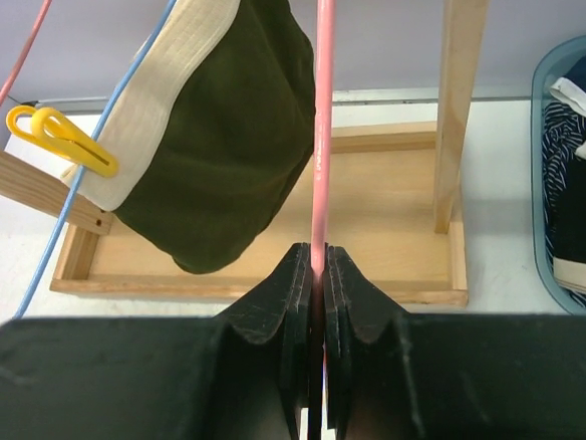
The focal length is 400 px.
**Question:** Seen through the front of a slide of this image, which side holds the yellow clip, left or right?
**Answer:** Left

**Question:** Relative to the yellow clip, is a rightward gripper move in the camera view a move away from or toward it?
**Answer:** Away from

